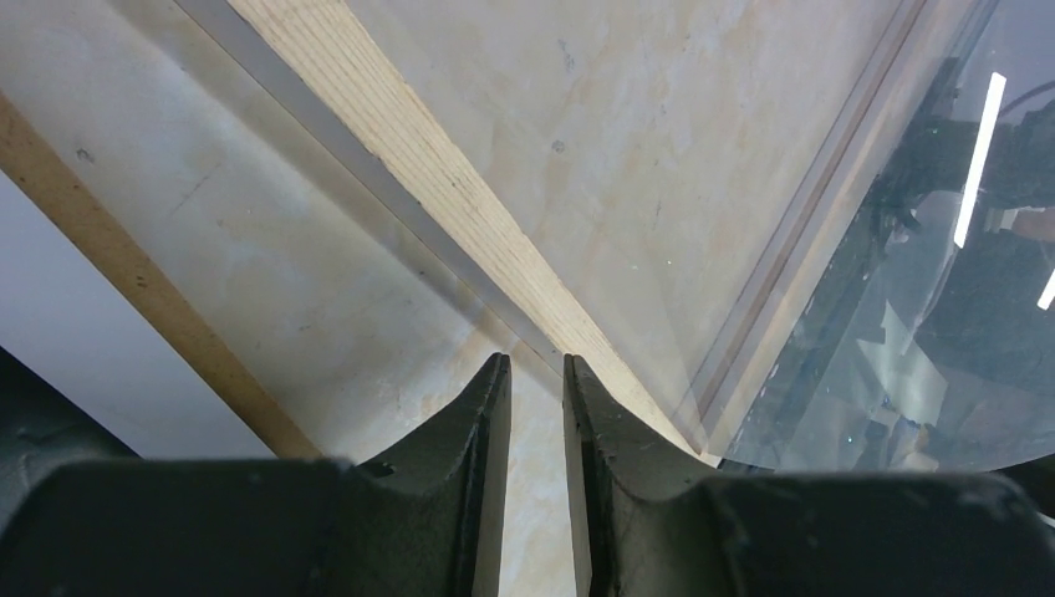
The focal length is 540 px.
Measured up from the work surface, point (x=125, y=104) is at 0.0cm.
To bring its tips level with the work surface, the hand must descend 2.6cm.
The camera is 11.7cm above the work surface.
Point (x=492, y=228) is 1.9cm above the work surface.
